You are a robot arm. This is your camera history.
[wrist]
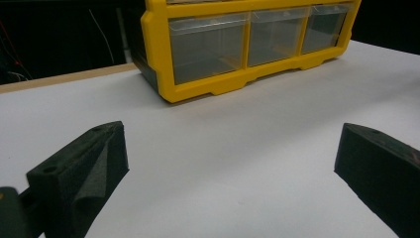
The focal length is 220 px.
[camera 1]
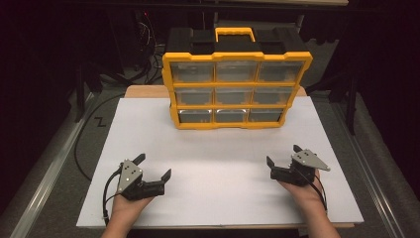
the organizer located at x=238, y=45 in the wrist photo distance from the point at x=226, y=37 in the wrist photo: 25mm.
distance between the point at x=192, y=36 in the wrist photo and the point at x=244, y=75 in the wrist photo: 103mm.
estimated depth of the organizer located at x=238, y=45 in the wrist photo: 310mm.
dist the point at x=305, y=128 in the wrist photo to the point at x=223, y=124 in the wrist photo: 97mm.
